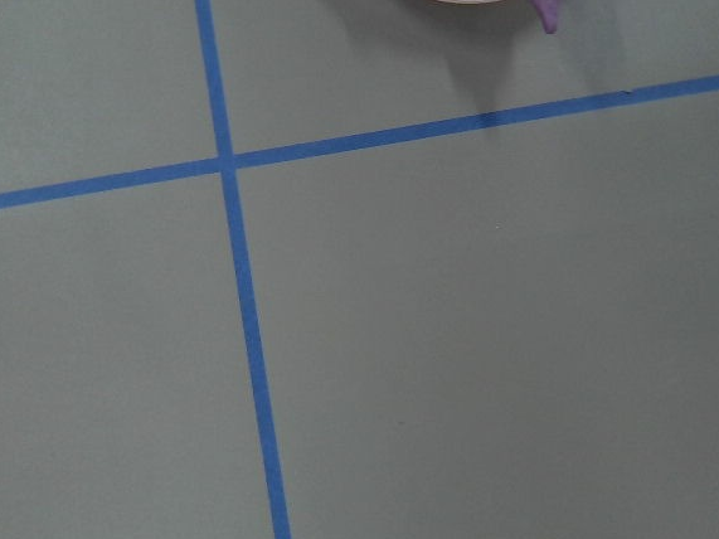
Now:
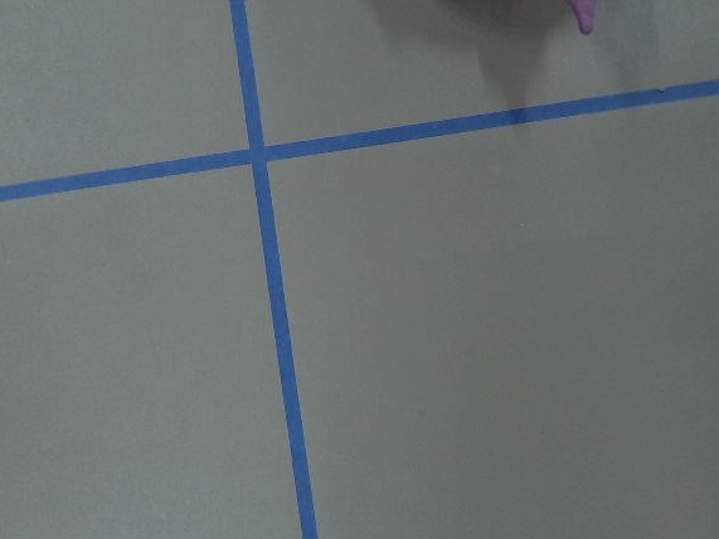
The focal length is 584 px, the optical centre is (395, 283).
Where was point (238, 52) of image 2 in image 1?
[207, 61]
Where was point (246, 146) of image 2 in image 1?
[214, 155]
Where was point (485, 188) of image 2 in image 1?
[457, 191]
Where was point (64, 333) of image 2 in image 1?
[27, 349]
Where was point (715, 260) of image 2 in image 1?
[691, 258]
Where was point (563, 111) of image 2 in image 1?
[533, 114]
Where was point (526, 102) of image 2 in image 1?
[496, 106]
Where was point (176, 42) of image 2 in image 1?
[144, 53]
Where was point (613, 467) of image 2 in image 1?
[598, 474]
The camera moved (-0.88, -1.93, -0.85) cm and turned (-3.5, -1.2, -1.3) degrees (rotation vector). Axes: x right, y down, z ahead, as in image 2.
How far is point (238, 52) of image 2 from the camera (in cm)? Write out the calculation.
Same point in image 1: (207, 61)
Lens distortion: small
Without the rotation = (207, 61) rotated by (3.5, 1.2, 1.3) degrees = (221, 17)
Disparity in y = 17 − 52 = -35 px
Pixels from centre = 17 − 283 = -266 px
Depth = (focal length × move down − pixels from centre × move ahead) / disparity = (584 × (-1.93) − (-266) × (-0.85)) / (-35) = (-1127.12 − 226.1) / (-35) = -1353.22 / (-35) = 38.7 cm
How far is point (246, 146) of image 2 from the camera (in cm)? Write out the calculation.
Same point in image 1: (214, 155)
Lens distortion: small
Without the rotation = (214, 155) rotated by (3.5, 1.2, 1.3) degrees = (228, 114)
Disparity in y = 114 − 146 = -32 px
Pixels from centre = 114 − 283 = -169 px
Depth = (focal length × move down − pixels from centre × move ahead) / disparity = (584 × (-1.93) − (-169) × (-0.85)) / (-32) = (-1127.12 − 143.65) / (-32) = -1270.77 / (-32) = 39.7 cm
